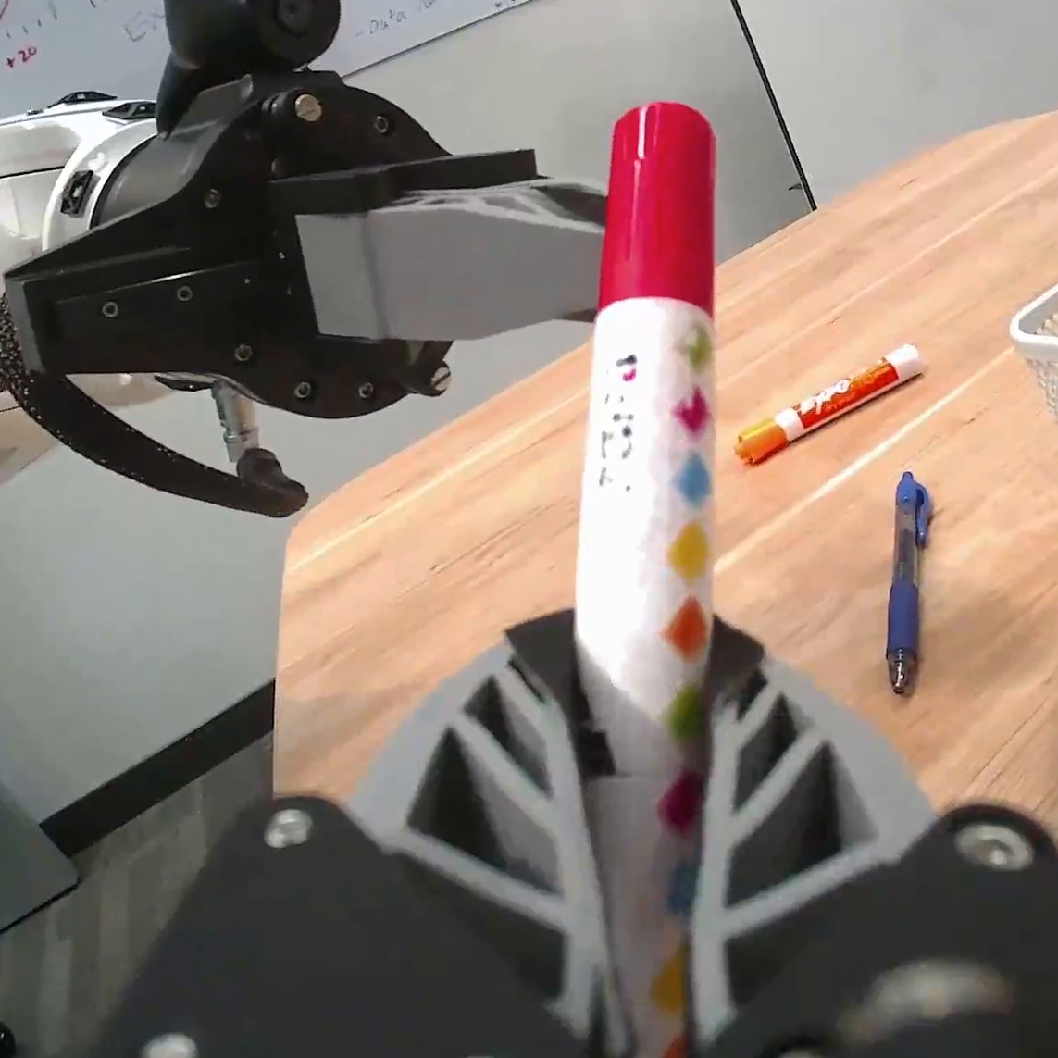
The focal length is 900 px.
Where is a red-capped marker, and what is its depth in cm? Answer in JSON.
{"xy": [650, 431], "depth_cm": 11.5}
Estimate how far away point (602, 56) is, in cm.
216.8
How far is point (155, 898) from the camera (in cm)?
161.0
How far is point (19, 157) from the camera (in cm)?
27.2
